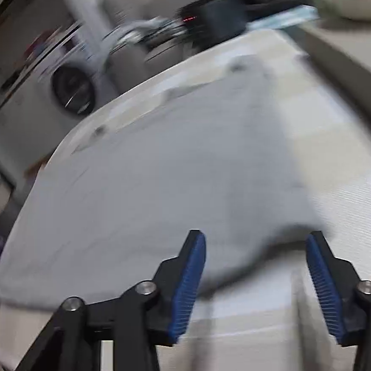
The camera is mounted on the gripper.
### Please give distance of the spot at (73, 109) from the spot at (55, 142). Use cm. Just the number.
66.9

### Depth to the spot at (130, 297), please. Use cm. Just the number.
7.8

### i need the depth for the spot at (324, 215)
Use cm. Just the number.
16.7

### Work out which of the spot at (152, 43) and the spot at (55, 142) is closer to the camera.
spot at (152, 43)

### Determine the distance from the spot at (152, 43) to the spot at (130, 297). Use cm. Just the number.
204.0

### Where along the depth axis is the spot at (273, 107), counting from the camera in cm? Just the number.
28.0

